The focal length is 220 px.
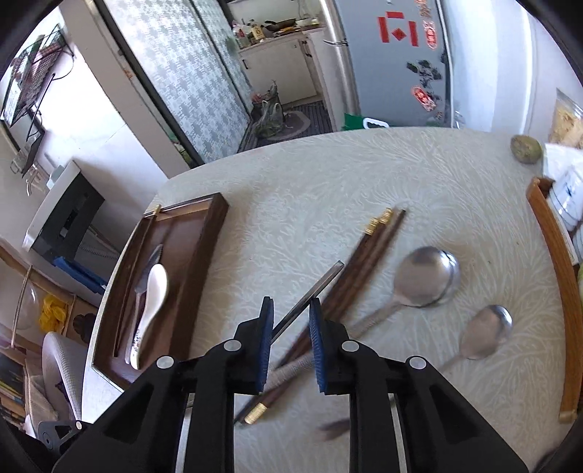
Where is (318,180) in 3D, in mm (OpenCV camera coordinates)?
(36, -85, 281)

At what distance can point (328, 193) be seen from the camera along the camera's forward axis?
263 millimetres

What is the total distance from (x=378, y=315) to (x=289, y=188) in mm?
195

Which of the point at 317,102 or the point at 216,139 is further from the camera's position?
the point at 317,102

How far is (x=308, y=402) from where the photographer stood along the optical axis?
146 mm

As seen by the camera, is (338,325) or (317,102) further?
(317,102)

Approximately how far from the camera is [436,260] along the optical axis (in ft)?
0.499

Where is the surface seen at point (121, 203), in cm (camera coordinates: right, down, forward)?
(-74.0, -18.5, 76.0)

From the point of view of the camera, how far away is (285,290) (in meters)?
0.209

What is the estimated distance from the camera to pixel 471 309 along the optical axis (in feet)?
0.459

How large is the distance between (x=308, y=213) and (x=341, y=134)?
17.8 cm

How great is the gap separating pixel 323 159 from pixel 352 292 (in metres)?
0.205

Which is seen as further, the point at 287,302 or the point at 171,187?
the point at 171,187

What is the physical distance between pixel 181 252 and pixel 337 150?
0.877 feet

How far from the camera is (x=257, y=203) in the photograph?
293 mm

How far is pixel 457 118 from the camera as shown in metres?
0.591

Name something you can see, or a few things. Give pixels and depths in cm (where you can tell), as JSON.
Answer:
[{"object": "green-brown fruit", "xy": [524, 149]}, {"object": "large spoon", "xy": [426, 277], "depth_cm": 15.3}, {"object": "small spoon", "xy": [484, 331]}, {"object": "fork handle", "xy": [320, 284]}]

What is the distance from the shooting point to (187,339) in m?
0.201
